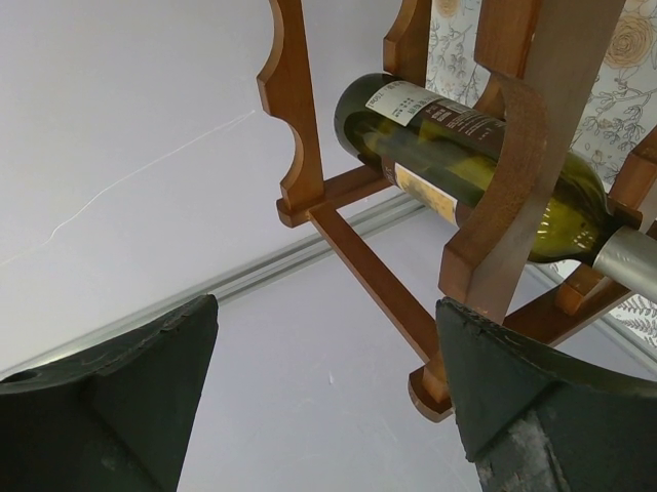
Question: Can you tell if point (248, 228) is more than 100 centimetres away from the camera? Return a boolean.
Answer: false

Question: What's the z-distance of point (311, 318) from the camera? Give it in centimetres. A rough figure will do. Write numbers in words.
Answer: fifty-four centimetres

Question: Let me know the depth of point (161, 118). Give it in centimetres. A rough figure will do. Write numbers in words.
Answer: forty centimetres

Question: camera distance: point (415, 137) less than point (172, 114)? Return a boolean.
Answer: true

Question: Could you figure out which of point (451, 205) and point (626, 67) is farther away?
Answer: point (626, 67)

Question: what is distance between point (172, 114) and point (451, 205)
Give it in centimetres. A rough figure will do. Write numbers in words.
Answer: thirty centimetres

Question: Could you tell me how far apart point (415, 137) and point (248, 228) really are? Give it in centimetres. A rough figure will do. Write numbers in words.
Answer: thirty-one centimetres

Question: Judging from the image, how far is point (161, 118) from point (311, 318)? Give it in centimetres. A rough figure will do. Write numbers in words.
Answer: thirty centimetres

